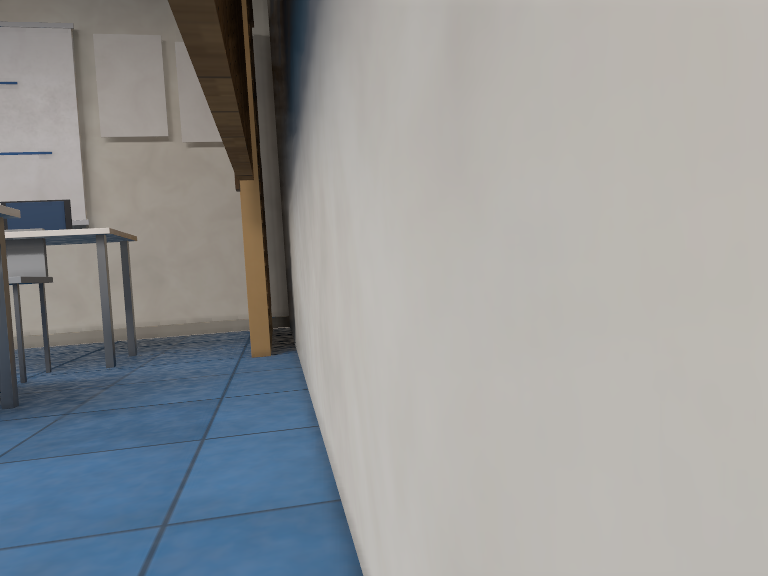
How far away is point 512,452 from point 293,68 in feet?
4.86

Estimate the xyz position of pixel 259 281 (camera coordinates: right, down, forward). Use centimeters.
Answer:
(-65.3, -3.4, 283.5)

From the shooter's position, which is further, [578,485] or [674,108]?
[578,485]

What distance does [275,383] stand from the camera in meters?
2.10

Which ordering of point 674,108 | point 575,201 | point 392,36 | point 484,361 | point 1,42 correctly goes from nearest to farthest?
point 674,108 → point 575,201 → point 484,361 → point 392,36 → point 1,42

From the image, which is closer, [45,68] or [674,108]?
[674,108]

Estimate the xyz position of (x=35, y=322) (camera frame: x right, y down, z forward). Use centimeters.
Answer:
(-271.7, 26.9, 421.2)

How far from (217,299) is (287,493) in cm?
367.7

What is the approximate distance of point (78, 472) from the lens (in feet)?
3.96

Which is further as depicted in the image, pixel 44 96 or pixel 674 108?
pixel 44 96

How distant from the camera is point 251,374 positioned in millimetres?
2331

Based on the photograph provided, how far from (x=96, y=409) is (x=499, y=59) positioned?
199.0 cm

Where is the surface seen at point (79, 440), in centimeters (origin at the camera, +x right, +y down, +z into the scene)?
(-82.6, 41.4, 146.6)

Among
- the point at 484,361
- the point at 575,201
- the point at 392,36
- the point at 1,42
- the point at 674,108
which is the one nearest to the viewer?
the point at 674,108

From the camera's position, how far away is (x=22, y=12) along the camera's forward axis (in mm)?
4161

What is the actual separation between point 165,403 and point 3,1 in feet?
13.35

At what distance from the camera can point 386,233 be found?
16.70 inches

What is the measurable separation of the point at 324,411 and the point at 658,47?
1.17 meters

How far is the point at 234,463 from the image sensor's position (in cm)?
120.0

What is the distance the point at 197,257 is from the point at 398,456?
4.31 m

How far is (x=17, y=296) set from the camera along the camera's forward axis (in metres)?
2.48

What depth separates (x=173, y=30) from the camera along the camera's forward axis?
4378 mm

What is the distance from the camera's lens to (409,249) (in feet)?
1.17
